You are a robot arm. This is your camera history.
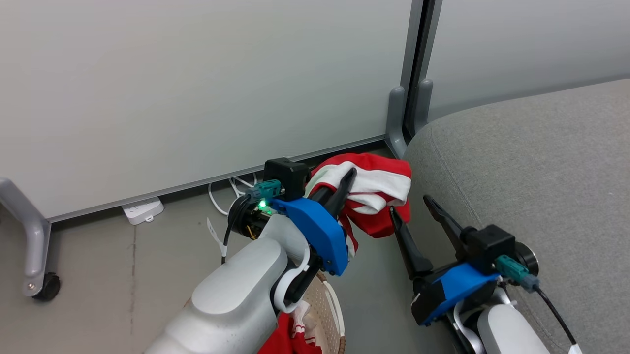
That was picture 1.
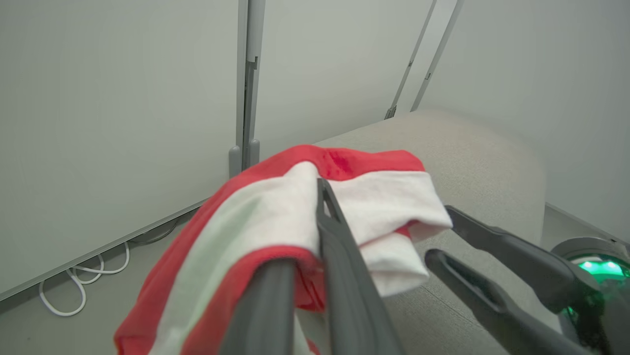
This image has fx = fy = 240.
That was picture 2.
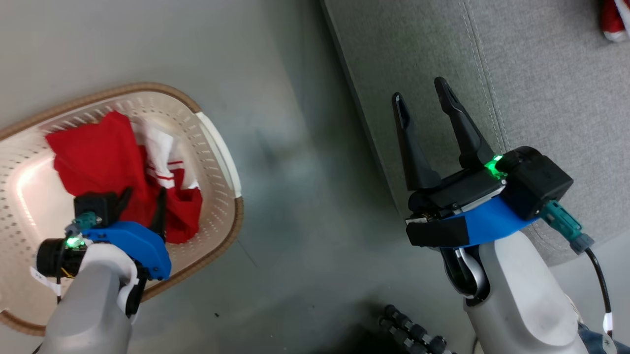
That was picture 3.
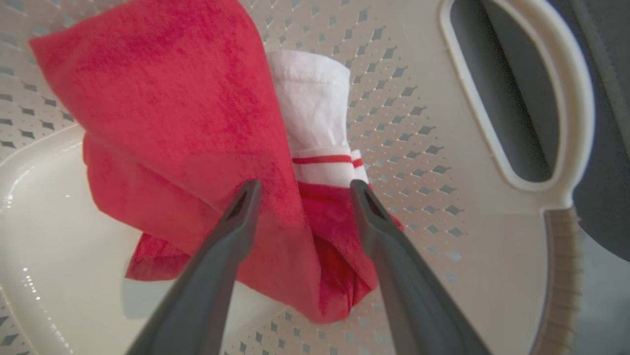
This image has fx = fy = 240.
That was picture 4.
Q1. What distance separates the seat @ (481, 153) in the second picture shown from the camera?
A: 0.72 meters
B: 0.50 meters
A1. A

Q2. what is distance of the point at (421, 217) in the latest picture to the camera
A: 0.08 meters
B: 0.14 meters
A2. B

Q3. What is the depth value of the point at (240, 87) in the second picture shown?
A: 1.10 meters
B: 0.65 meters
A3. B

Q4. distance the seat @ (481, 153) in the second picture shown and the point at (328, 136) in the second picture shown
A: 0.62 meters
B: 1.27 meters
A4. A

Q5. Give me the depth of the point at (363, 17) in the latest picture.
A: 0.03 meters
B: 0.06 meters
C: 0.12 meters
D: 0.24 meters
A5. C

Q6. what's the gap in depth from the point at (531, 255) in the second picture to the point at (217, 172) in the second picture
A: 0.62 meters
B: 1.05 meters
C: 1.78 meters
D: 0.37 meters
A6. A

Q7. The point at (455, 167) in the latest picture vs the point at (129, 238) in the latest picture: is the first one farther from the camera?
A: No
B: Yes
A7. A

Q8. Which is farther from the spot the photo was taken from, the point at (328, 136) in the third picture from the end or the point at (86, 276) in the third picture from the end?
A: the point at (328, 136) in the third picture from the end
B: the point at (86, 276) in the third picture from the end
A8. A

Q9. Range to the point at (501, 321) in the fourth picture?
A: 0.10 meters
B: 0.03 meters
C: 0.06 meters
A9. A

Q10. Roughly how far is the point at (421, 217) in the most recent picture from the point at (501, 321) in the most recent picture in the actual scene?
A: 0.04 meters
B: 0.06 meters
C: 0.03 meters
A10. B

